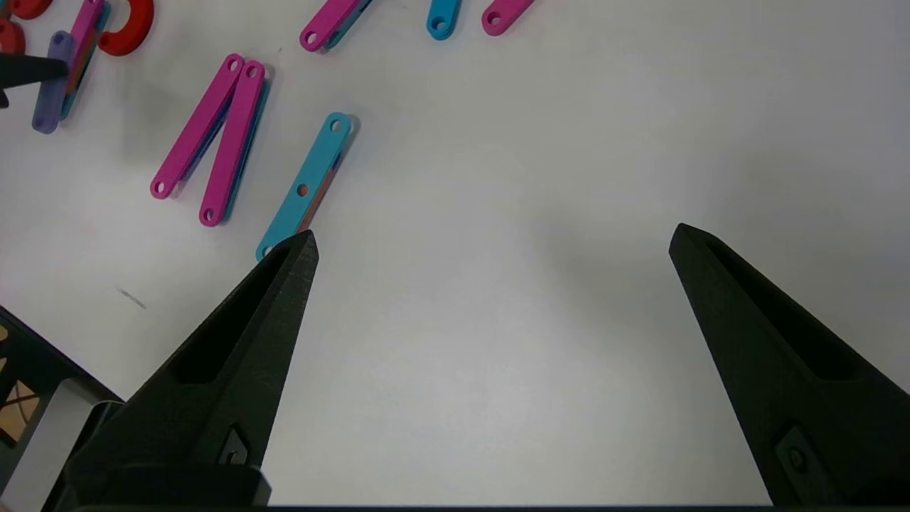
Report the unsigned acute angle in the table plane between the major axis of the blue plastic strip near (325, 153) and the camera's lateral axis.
60°.
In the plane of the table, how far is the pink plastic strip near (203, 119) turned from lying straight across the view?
51°.
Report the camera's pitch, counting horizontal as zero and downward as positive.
71°.
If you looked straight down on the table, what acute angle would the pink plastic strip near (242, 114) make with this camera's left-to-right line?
72°.
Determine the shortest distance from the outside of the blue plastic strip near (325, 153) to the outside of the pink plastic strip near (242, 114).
0.045 metres.
